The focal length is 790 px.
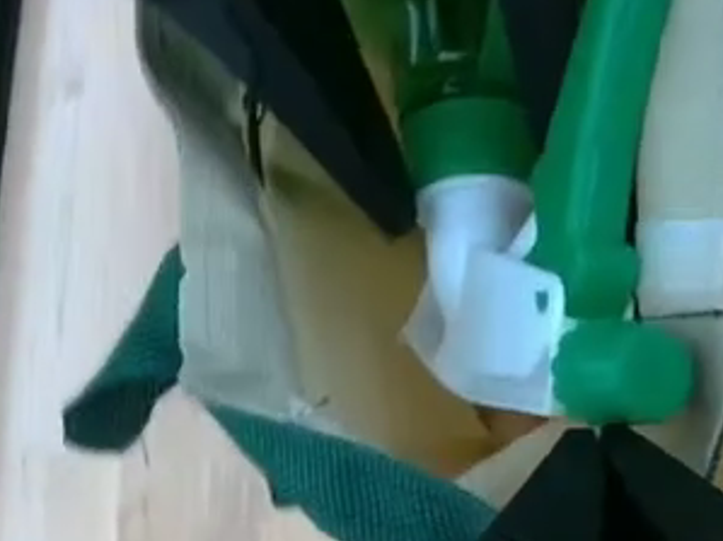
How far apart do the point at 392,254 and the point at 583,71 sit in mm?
59

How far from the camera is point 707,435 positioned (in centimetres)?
9.9

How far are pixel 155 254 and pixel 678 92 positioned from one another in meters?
0.305

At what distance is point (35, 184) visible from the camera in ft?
1.503

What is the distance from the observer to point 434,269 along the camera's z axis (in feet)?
0.484

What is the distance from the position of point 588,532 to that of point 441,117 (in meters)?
0.098

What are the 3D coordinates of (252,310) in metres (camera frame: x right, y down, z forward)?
(-0.018, 0.007, 0.140)

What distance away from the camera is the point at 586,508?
7.4cm

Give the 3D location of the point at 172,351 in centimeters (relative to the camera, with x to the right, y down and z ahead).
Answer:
(-3.0, 1.4, 13.7)

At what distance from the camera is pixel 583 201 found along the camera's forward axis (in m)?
0.112

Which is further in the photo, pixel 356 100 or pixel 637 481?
pixel 356 100

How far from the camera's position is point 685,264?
0.106 meters

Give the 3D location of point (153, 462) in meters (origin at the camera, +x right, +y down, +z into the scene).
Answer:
(-0.084, 0.080, 0.343)

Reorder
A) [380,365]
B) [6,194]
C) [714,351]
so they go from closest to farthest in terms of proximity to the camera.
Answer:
1. [714,351]
2. [380,365]
3. [6,194]

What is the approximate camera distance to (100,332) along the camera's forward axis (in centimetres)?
38.9

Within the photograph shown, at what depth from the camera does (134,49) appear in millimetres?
439

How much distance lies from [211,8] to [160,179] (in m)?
0.270

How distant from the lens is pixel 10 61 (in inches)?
19.94

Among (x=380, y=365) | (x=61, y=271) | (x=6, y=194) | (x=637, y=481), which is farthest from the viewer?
(x=6, y=194)

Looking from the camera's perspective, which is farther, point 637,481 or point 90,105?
point 90,105

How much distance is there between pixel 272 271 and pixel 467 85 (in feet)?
0.167

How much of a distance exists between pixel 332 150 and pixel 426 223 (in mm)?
23

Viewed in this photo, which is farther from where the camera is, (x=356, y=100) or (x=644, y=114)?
(x=356, y=100)
